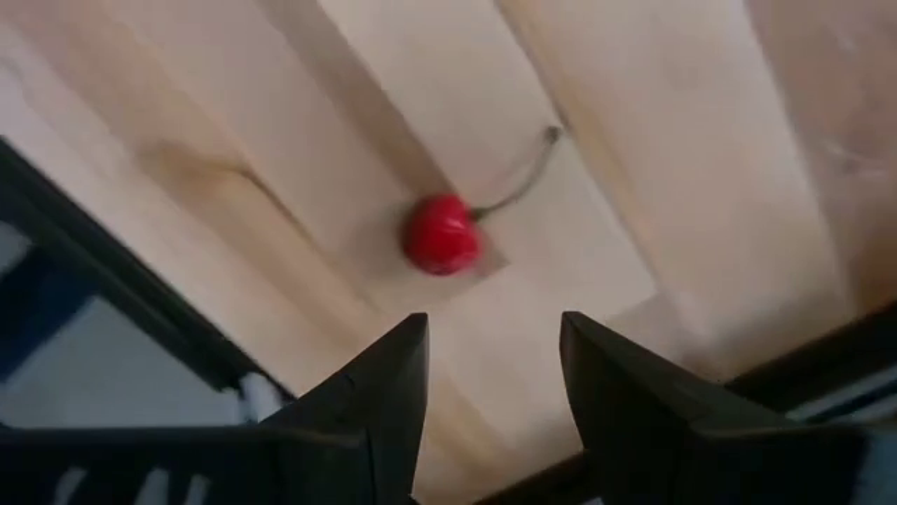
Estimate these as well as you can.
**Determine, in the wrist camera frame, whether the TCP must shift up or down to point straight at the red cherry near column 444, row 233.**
Up.

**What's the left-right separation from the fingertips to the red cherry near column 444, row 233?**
Left by 1.3 centimeters.

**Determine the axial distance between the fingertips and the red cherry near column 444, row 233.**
Approx. 1.9 centimeters.

